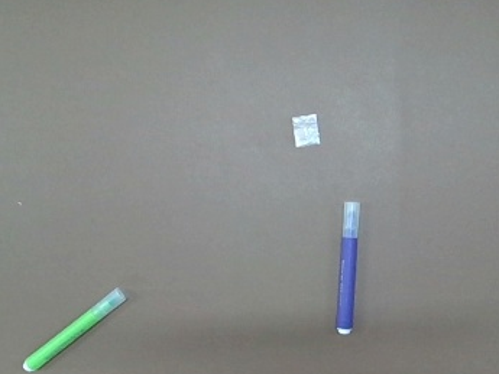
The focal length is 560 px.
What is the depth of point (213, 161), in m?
0.56
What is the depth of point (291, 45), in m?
0.54
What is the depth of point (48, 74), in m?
0.56
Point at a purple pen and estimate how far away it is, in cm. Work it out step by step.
Position in the image: (352, 207)
Edge pixels: (344, 334), (351, 203)
Size in the image = sqrt((351 - 344)^2 + (334 - 203)^2) = 131 px
Physical size ≈ 13.1 cm
Depth = focal length * physical size / size in the image = 560 * 13.1 / 131 = 56.0 cm
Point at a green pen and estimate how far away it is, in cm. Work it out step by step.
Position in the image: (88, 321)
Edge pixels: (24, 370), (122, 293)
Size in the image = sqrt((122 - 24)^2 + (370 - 293)^2) = 125 px
Physical size ≈ 13.3 cm
Depth = focal length * physical size / size in the image = 560 * 13.3 / 125 = 59.6 cm
